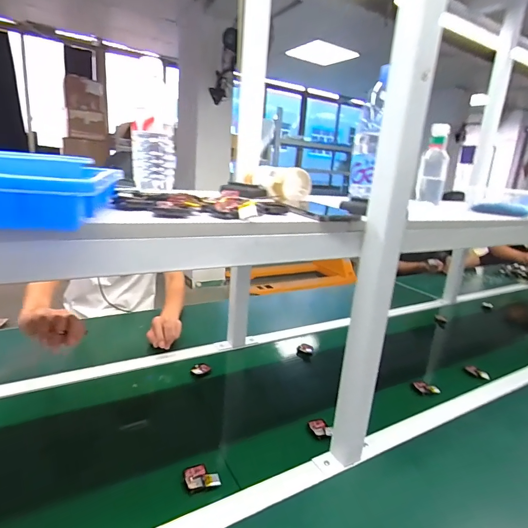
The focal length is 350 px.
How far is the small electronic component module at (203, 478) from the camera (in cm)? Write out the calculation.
Edge pixels: (184, 483), (219, 475)
Real span ~ 5.6 cm
Apparent span = sqrt((219 - 184)**2 + (483 - 475)**2) = 36 px
Distance from the camera = focal length * real span / apparent span = 350 * 5.6 / 36 = 54.4 cm
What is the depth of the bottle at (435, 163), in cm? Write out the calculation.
Edge pixels: (442, 123), (427, 202)
Real span ~ 21.1 cm
Apparent span = sqrt((442 - 427)**2 + (202 - 123)**2) = 80 px
Distance from the camera = focal length * real span / apparent span = 350 * 21.1 / 80 = 92.3 cm
